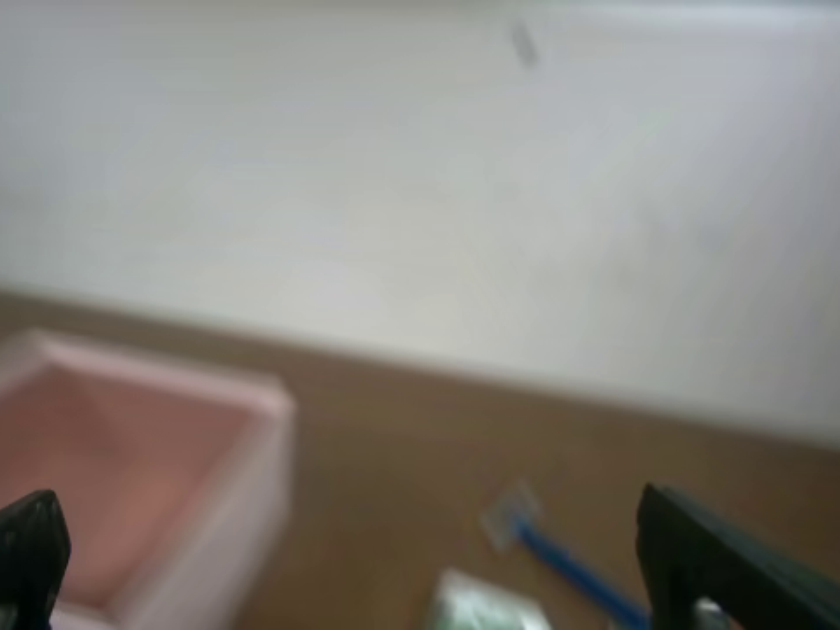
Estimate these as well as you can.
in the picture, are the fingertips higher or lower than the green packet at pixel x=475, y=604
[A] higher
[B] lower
A
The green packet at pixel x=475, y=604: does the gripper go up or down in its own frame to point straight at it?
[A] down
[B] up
A
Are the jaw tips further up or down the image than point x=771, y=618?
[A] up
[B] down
A
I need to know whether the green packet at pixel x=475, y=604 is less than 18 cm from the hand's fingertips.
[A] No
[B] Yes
A
